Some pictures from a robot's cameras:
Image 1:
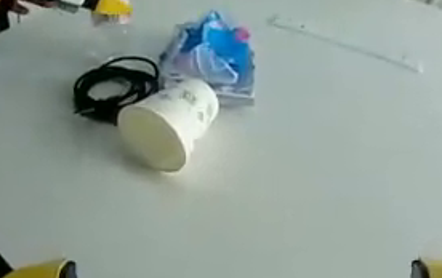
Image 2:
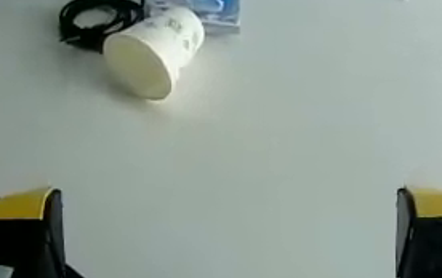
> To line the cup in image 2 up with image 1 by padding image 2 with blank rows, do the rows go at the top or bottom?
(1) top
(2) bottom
1
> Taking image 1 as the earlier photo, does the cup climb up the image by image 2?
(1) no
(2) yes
2
